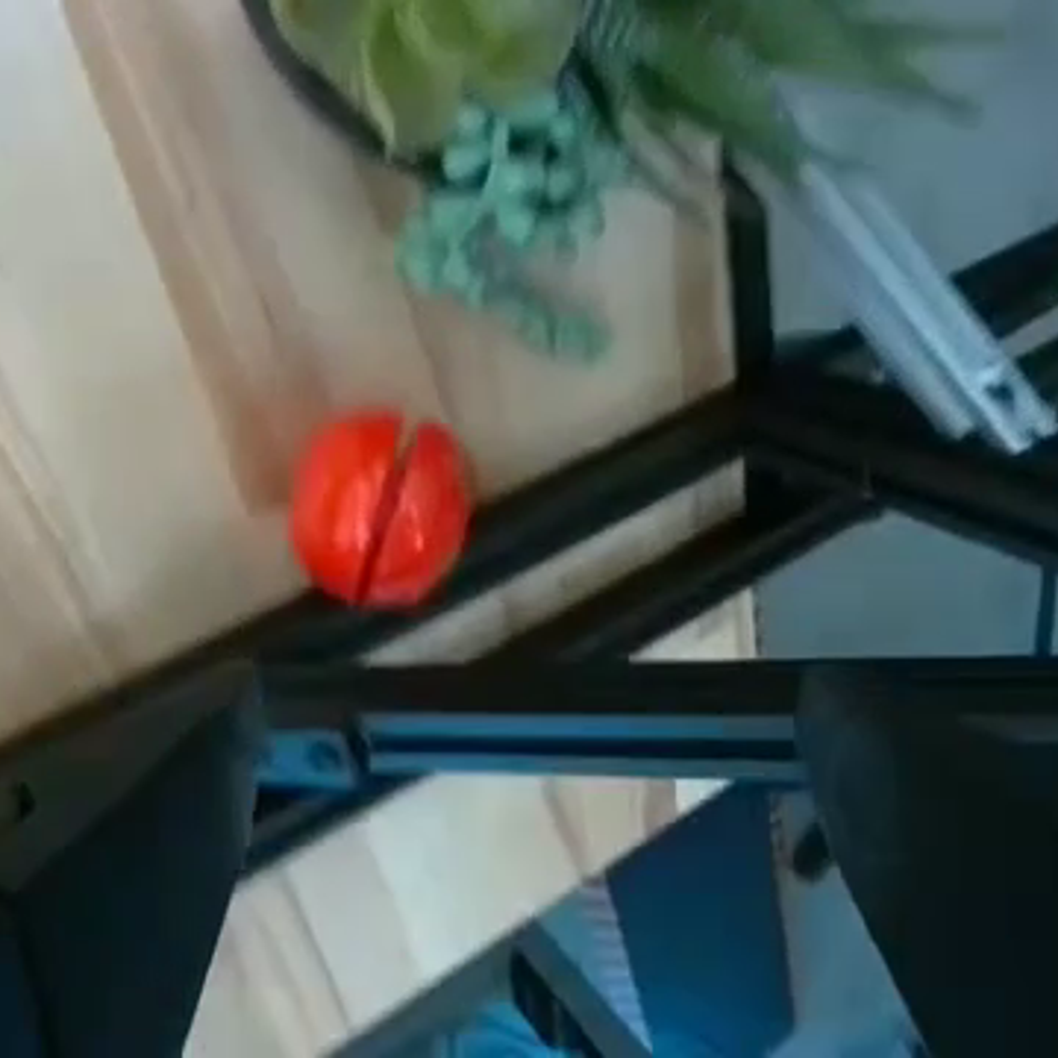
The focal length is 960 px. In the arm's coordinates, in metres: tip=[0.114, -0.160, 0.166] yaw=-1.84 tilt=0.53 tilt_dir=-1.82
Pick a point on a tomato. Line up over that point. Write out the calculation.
Tomato: at (377, 509)
Where the gripper would land: (135, 408)
Offset right in the picture ≈ 0.058 m
Offset up in the picture ≈ -0.031 m
Picture right, in the arm's axes = (cos(yaw), sin(yaw)) = (cos(-1.84), sin(-1.84)) = (-0.266, -0.964)
Picture up, in the arm's axes = (-sin(yaw), cos(yaw)) = (0.964, -0.266)
Move = offset right × picture right + offset up × picture up = 0.058 × (-0.266, -0.964) + (-0.031) × (0.964, -0.266) = (-0.045, -0.048) m
Goal = tip + move = (0.114, -0.160) + (-0.045, -0.048) = (0.069, -0.208) m
Distance to move = √((-0.045)² + (-0.048)²) = 0.066 m
Already lined up (within 0.02 m)? 0.066 ≥ 0.02, so no
